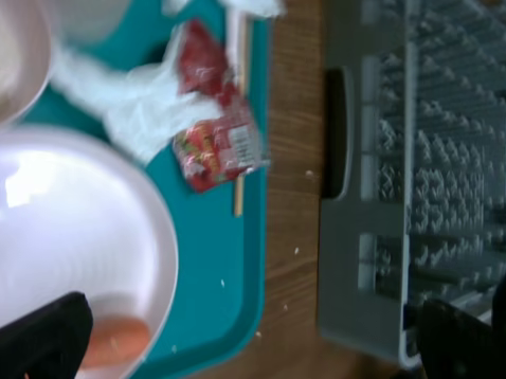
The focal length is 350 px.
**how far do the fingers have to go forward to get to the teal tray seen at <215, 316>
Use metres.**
Roughly 0.16 metres.

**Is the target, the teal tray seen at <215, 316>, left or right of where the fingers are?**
left

